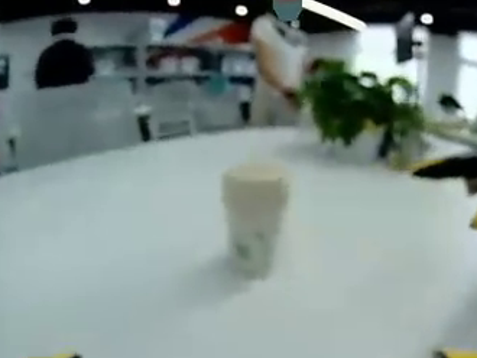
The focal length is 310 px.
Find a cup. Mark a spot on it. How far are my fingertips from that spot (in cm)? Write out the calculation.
Where the fingertips would meet: pixel (240, 345), depth ≈ 12.4 cm
Cup: pixel (255, 188), depth ≈ 29.3 cm
Ahead = object depth - fingertip depth = 29.3 - 12.4 = 16.9 cm
Right of the fingertips ≈ 1.1 cm
Down from the fingertips ≈ -8.7 cm
Total distance = √(ahead² + right² + down²) = √(16.9² + 1.1² + (-8.7)²) = 19.0 cm
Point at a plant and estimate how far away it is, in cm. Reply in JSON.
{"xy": [349, 103], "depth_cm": 74.2}
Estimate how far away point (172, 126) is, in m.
2.79
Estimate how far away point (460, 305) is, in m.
0.28
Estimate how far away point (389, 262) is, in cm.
36.8
